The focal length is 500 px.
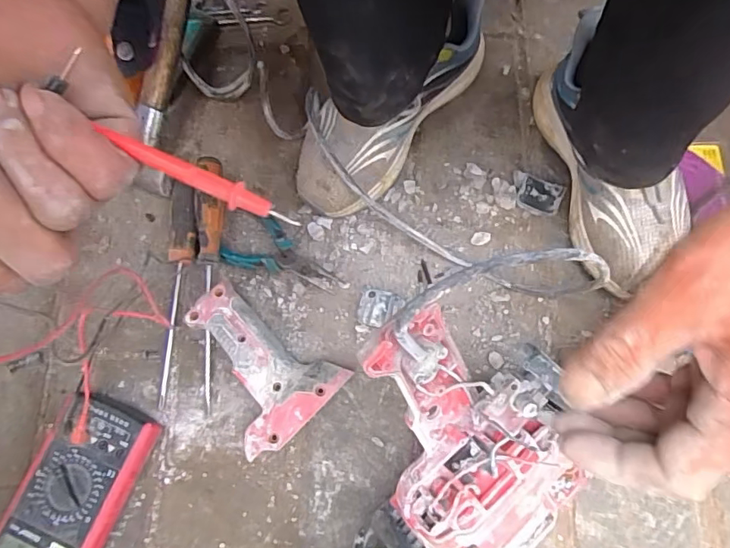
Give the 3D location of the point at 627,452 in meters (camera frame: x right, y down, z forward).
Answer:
(0.113, 0.077, 0.207)

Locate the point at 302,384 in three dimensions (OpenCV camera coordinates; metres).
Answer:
(-0.057, 0.104, 0.459)

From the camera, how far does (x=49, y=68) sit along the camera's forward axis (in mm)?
201

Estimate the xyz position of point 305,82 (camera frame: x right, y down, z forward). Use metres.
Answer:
(-0.070, -0.224, 0.610)

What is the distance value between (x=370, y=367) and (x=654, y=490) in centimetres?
14.8

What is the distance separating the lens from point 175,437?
0.480 metres

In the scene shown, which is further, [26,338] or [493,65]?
[493,65]

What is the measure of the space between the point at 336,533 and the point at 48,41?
1.368 feet

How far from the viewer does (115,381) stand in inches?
19.61

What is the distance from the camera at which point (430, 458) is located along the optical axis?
13.94 inches

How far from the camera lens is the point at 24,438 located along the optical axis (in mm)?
495

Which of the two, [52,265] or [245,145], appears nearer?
[52,265]

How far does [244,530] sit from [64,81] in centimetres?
39.5

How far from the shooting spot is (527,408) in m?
0.297

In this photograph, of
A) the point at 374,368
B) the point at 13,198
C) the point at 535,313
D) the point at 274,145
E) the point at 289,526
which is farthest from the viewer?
the point at 274,145

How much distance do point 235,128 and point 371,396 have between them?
348 millimetres

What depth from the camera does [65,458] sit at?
447 millimetres

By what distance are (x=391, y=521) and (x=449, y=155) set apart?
382 millimetres

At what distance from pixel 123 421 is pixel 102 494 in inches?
2.56

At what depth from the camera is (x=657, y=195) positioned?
1.485 feet

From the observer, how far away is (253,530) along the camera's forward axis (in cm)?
44.6

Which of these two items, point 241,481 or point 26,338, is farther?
point 26,338

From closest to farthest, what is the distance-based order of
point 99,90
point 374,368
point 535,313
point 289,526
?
point 99,90 < point 374,368 < point 289,526 < point 535,313
